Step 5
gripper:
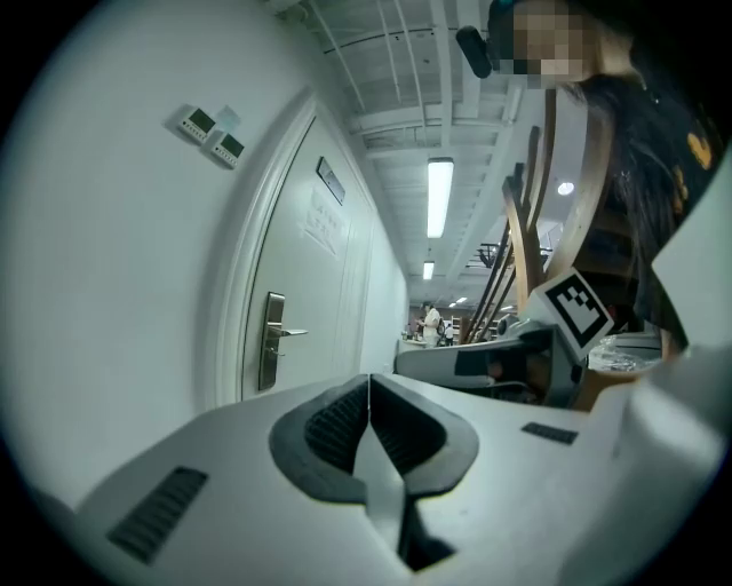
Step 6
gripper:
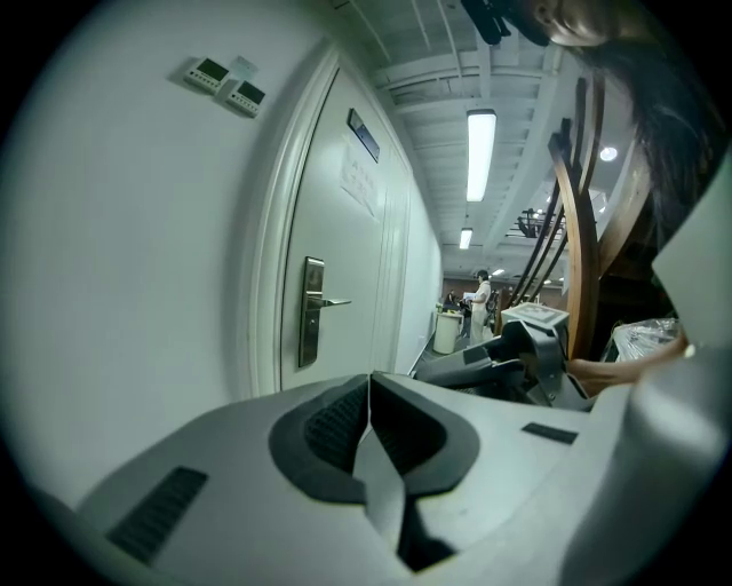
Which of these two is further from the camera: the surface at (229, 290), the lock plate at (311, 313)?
lock plate at (311, 313)
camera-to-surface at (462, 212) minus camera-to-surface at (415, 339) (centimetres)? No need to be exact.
42
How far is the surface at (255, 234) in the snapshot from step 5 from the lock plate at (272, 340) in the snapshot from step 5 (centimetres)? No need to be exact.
35
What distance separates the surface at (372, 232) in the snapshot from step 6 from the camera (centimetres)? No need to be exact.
80
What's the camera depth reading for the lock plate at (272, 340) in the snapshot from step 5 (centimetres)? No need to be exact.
53
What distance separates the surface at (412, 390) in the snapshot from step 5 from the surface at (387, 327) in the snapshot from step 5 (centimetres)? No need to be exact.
231
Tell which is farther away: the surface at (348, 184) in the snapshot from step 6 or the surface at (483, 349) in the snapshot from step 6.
surface at (348, 184) in the snapshot from step 6
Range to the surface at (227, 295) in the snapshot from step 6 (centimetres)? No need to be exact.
29
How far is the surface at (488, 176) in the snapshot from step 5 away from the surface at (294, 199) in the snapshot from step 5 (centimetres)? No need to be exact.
175
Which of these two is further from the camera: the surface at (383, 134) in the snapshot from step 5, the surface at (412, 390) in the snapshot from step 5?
surface at (383, 134) in the snapshot from step 5
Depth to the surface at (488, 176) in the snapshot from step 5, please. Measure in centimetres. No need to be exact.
126
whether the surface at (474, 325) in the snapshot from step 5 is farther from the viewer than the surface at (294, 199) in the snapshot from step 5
yep
